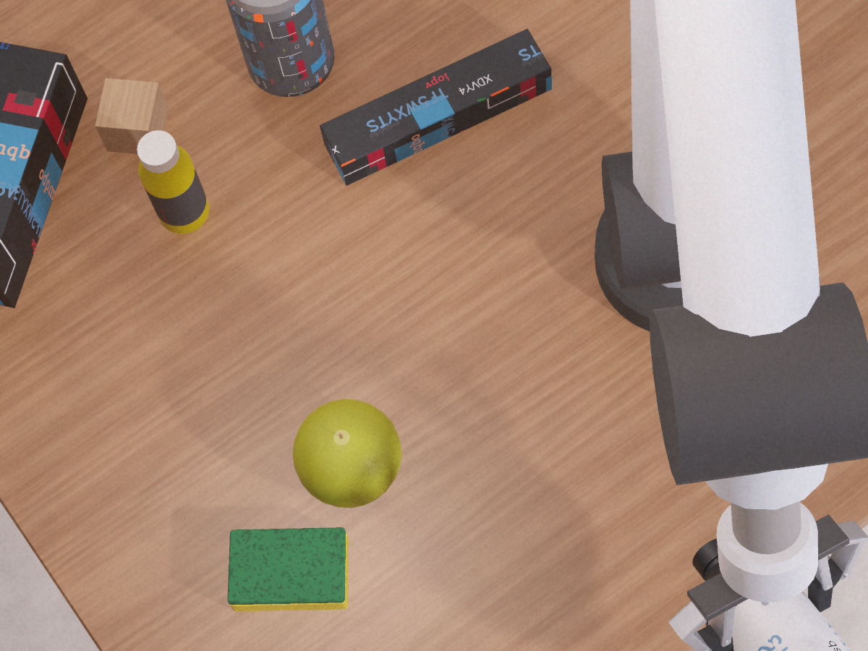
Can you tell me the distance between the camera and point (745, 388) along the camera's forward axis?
1.068 meters

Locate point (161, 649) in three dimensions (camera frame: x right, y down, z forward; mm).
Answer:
(-204, 243, 1462)

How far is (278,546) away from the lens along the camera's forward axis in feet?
4.783

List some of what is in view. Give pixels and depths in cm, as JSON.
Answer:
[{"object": "box", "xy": [437, 106], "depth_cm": 157.7}, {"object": "sponge", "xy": [288, 569], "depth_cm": 145.1}]

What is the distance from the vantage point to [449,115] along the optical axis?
1.574 metres

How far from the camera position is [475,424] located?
151.2 cm

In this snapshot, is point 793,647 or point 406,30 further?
point 406,30

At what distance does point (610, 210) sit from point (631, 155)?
0.155 ft

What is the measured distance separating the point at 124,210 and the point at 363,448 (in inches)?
12.66

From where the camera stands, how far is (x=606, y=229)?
1528mm

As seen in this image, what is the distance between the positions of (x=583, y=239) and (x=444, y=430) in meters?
0.194

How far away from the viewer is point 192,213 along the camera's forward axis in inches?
61.63

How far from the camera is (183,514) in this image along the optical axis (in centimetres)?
150.1

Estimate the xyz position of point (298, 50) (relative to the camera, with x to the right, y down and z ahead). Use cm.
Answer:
(-10.9, -22.0, 156.2)

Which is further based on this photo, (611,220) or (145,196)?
(145,196)

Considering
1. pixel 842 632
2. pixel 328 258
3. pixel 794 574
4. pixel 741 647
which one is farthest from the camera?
pixel 842 632

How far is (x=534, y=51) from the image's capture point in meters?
1.590

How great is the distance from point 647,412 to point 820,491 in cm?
14.4
